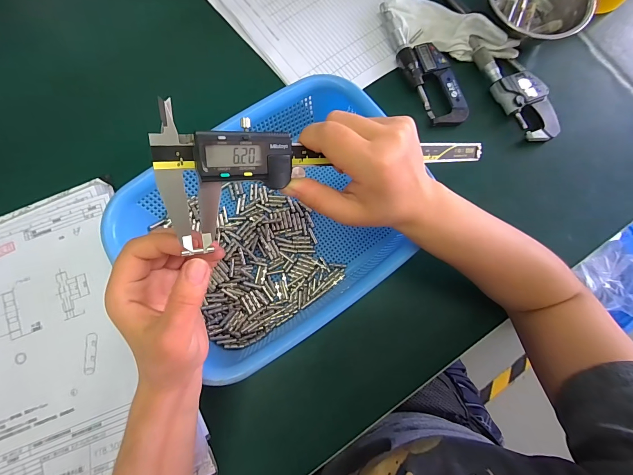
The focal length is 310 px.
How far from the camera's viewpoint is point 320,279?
339 millimetres

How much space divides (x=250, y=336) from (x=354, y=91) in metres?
0.273

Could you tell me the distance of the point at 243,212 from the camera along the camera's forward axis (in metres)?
0.352

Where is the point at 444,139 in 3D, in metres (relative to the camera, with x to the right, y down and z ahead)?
(0.169, -0.131, 0.406)

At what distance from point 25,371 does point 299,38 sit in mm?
483

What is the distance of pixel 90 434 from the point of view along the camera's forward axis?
0.285m

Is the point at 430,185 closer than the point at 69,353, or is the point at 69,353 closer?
the point at 430,185

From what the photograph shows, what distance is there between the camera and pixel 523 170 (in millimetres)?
387

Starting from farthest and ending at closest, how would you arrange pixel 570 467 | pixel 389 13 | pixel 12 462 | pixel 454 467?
pixel 389 13 > pixel 12 462 > pixel 454 467 > pixel 570 467

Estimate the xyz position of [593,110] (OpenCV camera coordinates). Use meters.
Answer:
(0.354, -0.162, 0.391)

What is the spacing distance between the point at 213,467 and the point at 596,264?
0.995 m

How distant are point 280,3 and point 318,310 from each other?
1.324 feet

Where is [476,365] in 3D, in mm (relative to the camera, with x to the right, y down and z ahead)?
(516, 412, 983)

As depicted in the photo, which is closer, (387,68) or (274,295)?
(274,295)

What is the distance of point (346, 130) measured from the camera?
0.632ft

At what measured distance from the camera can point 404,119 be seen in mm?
212

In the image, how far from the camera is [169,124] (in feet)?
0.554

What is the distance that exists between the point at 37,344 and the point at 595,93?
0.708 m

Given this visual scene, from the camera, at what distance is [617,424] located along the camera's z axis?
196 millimetres

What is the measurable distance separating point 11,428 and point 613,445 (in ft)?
1.591

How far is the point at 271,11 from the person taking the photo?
405 mm

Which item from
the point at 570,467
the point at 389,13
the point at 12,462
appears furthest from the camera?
the point at 389,13

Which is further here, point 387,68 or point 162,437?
point 387,68
